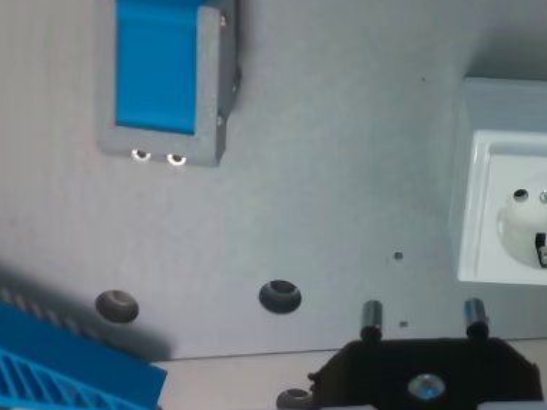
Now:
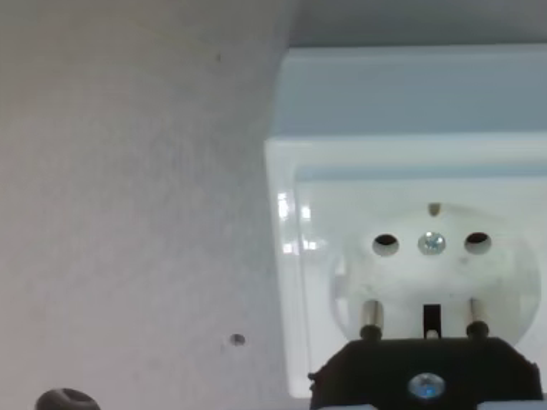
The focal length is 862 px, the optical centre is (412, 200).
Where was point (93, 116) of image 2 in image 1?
[342, 109]
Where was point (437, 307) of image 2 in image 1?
[544, 235]
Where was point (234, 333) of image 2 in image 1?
[397, 251]
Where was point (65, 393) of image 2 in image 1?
[282, 283]
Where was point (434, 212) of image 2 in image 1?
out of view
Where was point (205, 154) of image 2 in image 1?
[403, 136]
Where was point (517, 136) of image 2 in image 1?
out of view
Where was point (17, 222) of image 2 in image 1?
[281, 170]
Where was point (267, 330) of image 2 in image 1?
[418, 250]
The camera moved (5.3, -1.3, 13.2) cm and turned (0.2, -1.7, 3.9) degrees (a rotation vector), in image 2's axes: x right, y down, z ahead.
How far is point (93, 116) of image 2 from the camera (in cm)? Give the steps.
Same point in image 1: (342, 109)
Lens distortion: small
With the camera's turn undone = (342, 109) rotated by (-0.2, 1.7, -3.9) degrees = (362, 116)
Shift in x = 362 − 93 = 269 px
Pixels from centre = 362 − 412 = -50 px
Depth = (focal length × move right − pixels from centre × move ahead) ÷ shift = (862 × 5.3 − (-50) × 13.2) ÷ 269 = (4568.6 − (-660)) ÷ 269 = 5228.6 ÷ 269 = 19.4 cm
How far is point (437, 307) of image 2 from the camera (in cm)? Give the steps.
Same point in image 1: (544, 235)
Lens distortion: small
With the camera's turn undone = (544, 235) rotated by (-0.2, 1.7, -3.9) degrees = (572, 228)
Shift in x = 572 − 437 = 135 px
Pixels from centre = 572 − 412 = 160 px
Depth = (focal length × move right − pixels from centre × move ahead) ÷ shift = (862 × 5.3 − 160 × 13.2) ÷ 135 = (4568.6 − 2112) ÷ 135 = 2456.6 ÷ 135 = 18.2 cm
